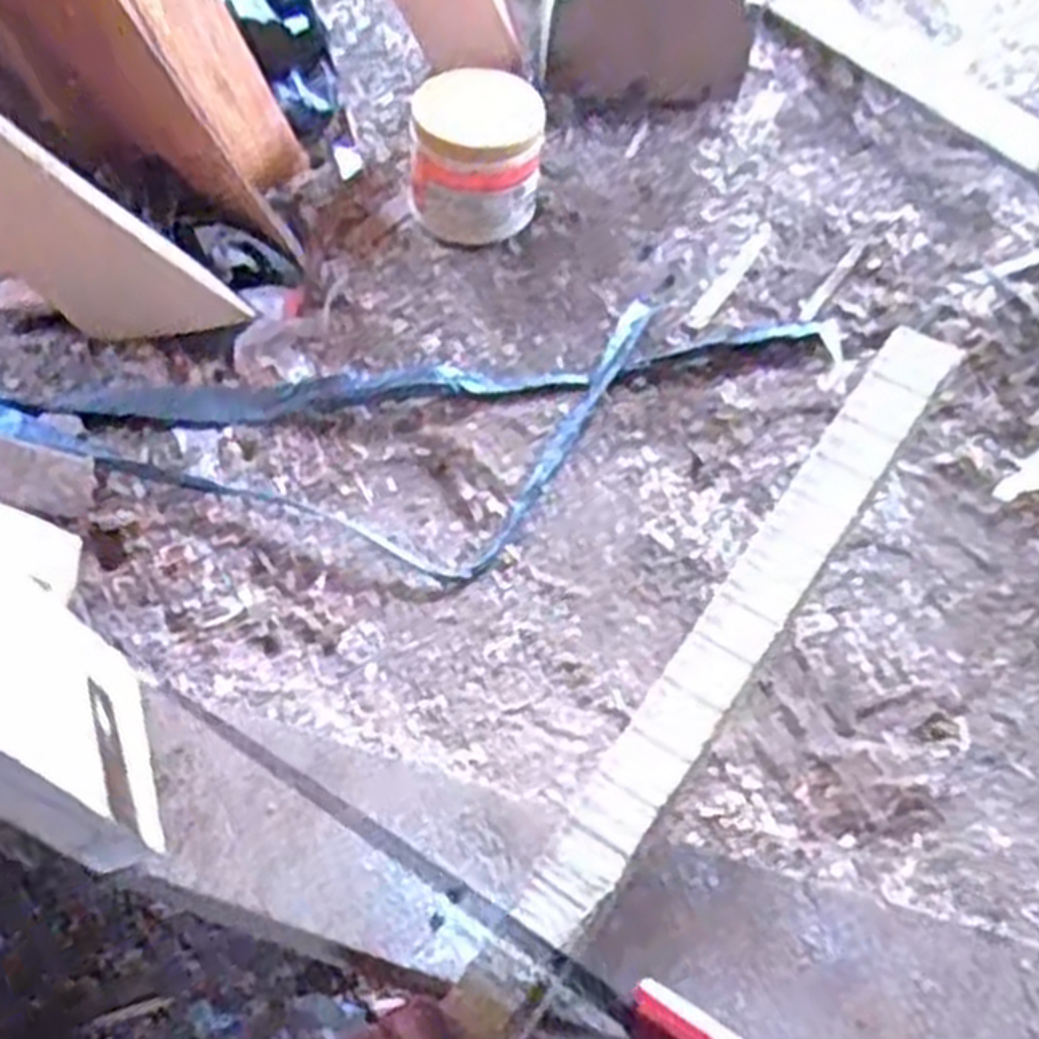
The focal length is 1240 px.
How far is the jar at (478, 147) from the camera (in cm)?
94.0
